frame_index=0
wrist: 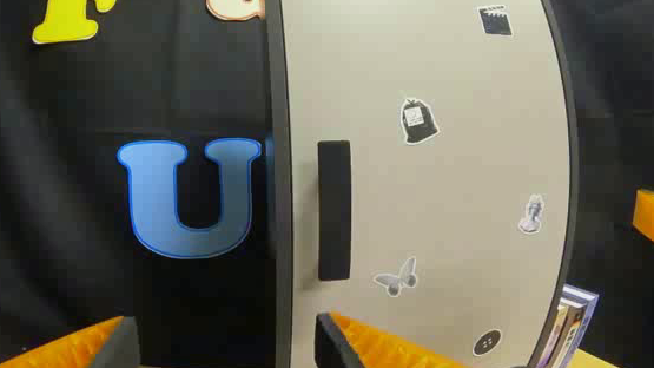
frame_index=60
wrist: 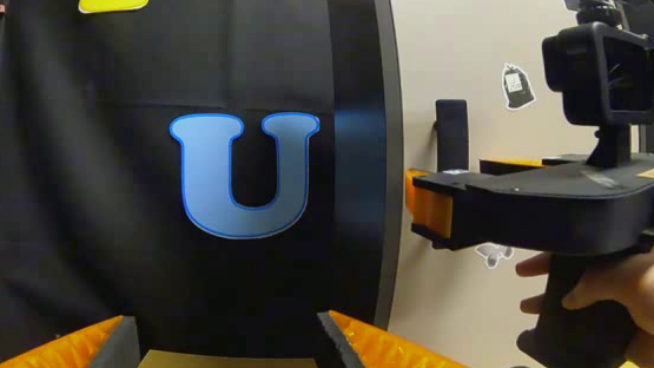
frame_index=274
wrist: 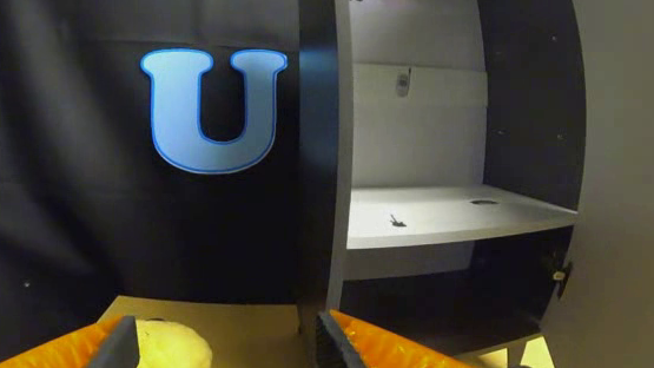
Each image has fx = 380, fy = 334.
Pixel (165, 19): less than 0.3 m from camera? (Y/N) N
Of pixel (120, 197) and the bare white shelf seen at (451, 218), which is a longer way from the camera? Pixel (120, 197)
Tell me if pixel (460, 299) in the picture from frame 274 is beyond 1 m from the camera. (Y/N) N
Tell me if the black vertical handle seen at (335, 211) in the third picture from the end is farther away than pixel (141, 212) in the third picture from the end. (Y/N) N
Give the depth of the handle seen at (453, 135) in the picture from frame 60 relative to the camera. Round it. Roughly 0.31 m
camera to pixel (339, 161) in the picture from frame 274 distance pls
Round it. Roughly 0.36 m
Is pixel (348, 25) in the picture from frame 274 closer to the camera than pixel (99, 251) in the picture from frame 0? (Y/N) Y
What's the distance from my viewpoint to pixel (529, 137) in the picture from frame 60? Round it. Roughly 0.34 m
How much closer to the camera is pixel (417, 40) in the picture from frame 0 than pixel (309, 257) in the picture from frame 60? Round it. 0.46 m
